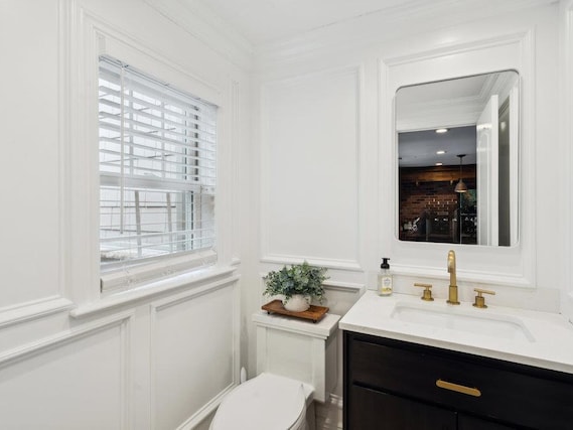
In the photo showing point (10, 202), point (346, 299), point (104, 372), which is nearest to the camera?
point (10, 202)

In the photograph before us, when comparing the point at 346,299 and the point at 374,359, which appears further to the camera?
the point at 346,299

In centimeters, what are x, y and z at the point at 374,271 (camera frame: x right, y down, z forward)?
(50, 32, 181)

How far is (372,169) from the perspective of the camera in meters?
1.80

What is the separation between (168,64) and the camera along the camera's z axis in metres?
1.52

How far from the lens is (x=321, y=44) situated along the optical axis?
1905mm

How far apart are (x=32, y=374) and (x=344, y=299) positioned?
4.77 feet

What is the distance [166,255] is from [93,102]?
0.73 m

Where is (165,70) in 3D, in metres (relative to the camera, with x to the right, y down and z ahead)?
(-0.57, -0.68, 1.51)

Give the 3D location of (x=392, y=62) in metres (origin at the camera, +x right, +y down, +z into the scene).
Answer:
(0.58, -0.83, 1.74)

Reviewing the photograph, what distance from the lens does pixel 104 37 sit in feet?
4.05

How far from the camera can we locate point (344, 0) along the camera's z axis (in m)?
1.62

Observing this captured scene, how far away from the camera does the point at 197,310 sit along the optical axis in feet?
5.70

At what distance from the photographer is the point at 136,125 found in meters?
1.41

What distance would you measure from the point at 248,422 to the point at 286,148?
4.91 feet

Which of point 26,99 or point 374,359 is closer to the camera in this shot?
point 26,99

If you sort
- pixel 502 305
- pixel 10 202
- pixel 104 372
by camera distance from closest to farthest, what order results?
1. pixel 10 202
2. pixel 104 372
3. pixel 502 305

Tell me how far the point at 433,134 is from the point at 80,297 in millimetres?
1758

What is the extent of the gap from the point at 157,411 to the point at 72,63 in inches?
58.6

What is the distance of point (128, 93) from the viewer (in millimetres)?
1401

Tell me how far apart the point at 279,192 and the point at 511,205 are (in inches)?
49.7

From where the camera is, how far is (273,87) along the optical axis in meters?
2.10

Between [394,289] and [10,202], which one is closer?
[10,202]
